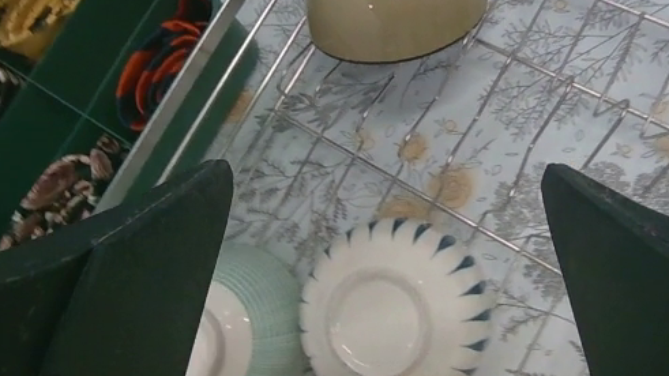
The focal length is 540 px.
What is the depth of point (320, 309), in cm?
28.5
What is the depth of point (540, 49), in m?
0.374
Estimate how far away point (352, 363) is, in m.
0.272
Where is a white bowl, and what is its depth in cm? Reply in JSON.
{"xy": [397, 301], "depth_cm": 27.4}
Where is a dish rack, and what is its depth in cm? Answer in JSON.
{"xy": [645, 57], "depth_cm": 35.8}
